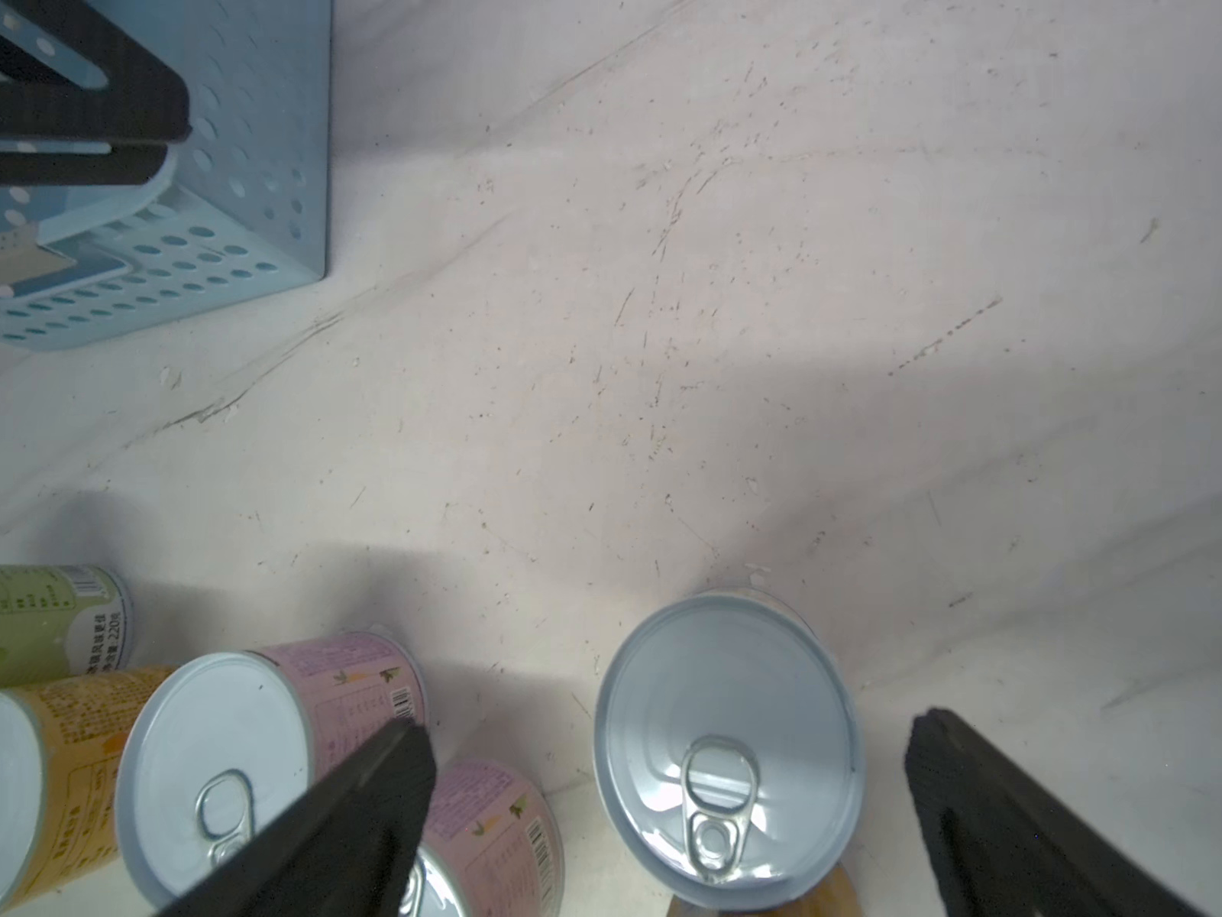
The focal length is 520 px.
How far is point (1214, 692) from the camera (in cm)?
17.5
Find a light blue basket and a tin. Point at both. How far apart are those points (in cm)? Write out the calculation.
Light blue basket: at (202, 240), depth ≈ 23.5 cm
Tin: at (726, 737), depth ≈ 14.6 cm
Gap across the image ≈ 28.3 cm
Depth gap = 23.5 - 14.6 = 8.9 cm
Straight-line distance = sqrt(gap across the image^2 + depth gap^2) = sqrt(28.3^2 + 8.9^2) = 29.7 cm
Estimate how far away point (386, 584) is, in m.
0.24
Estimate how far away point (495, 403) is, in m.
0.24
